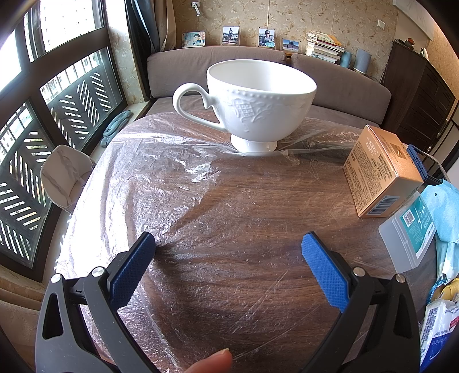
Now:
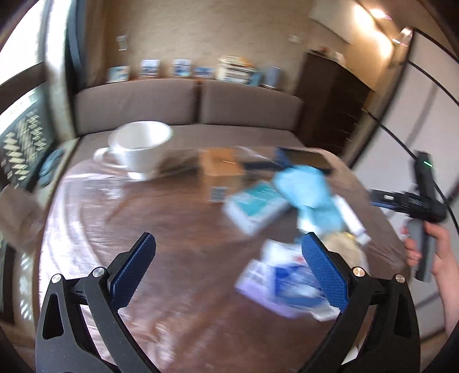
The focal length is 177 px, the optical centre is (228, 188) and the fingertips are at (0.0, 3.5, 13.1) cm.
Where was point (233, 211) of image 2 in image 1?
[392, 234]
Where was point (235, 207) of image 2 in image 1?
[398, 229]
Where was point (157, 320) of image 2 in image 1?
out of view
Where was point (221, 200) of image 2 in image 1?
[379, 214]
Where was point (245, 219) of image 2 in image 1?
[407, 253]
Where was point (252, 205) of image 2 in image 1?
[415, 231]
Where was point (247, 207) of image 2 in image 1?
[411, 233]
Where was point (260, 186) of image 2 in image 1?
[416, 200]
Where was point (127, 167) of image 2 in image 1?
[230, 127]
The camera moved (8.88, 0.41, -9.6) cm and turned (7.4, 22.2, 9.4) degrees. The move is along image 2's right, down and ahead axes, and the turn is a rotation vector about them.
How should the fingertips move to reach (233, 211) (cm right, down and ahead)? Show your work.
Match in image 1: (392, 234)
Lens distortion: too large to triangulate
Depth ≈ 22.8 cm
Right of the camera = (x − centre x) × depth / focal length = (233 − 228) × 22.8 / 177 = 0.6 cm
Down from the camera = (y − centre y) × depth / focal length = (211 − 188) × 22.8 / 177 = 3.0 cm
From the fingertips = (right, down, depth) − fingertips = (0.6, 3.0, 22.8) − (0.0, 3.5, 13.1) = (0.6, -0.5, 9.7) cm
If I closed now, would that point be between the fingertips? no
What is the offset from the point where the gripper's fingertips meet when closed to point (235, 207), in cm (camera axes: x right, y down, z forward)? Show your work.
Match in image 1: (398, 229)
Lens distortion: too large to triangulate
Depth ≈ 22.1 cm
Right of the camera = (x − centre x) × depth / focal length = (235 − 228) × 22.1 / 177 = 0.9 cm
Down from the camera = (y − centre y) × depth / focal length = (207 − 188) × 22.1 / 177 = 2.4 cm
From the fingertips = (right, down, depth) − fingertips = (0.9, 2.4, 22.1) − (0.0, 3.5, 13.1) = (0.9, -1.1, 9.0) cm
If I closed now, would that point be between the fingertips? no
